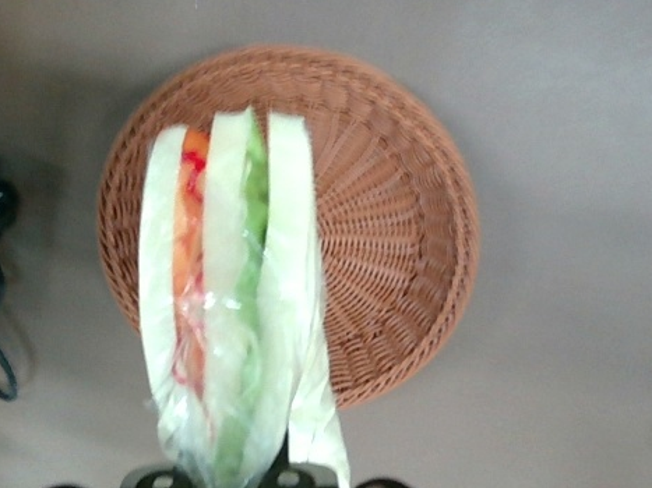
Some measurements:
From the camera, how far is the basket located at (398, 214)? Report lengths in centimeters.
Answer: 43.6 centimeters
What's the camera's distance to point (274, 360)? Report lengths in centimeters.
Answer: 12.8 centimeters
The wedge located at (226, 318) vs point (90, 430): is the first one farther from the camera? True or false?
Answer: false
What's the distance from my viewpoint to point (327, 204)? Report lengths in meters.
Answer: 0.439 meters
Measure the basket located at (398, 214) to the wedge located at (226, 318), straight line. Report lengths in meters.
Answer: 0.323 meters
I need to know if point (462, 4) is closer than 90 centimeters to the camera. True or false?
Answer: true
